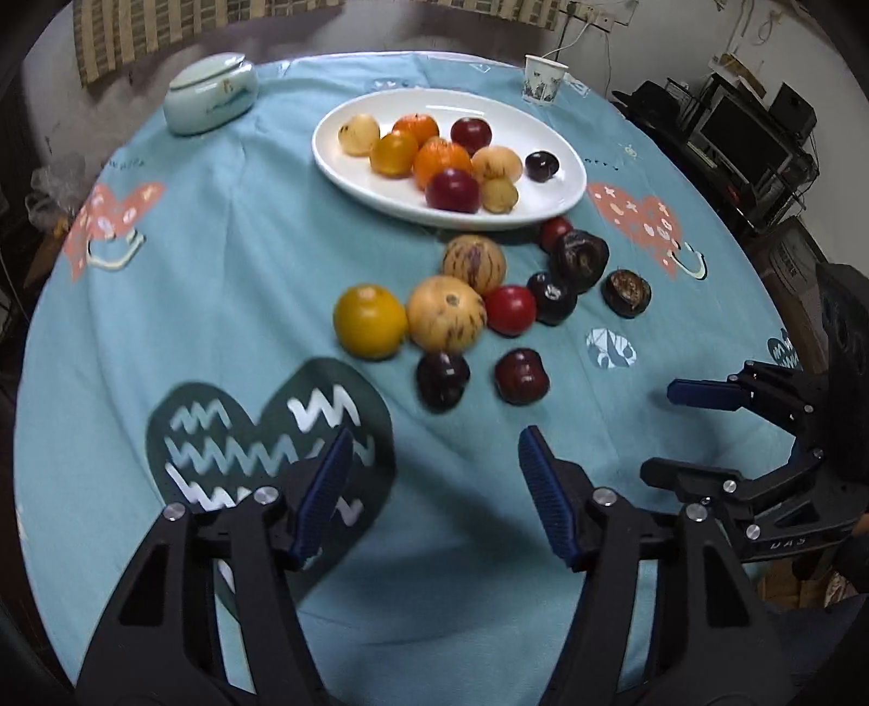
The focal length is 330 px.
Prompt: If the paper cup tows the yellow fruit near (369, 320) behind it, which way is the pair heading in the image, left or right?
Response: Right

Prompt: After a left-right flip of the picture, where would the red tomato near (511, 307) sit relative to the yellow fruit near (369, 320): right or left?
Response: Left

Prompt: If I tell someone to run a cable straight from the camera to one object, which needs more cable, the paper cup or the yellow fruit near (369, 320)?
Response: The paper cup

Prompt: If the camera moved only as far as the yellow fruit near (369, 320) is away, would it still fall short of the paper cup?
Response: Yes

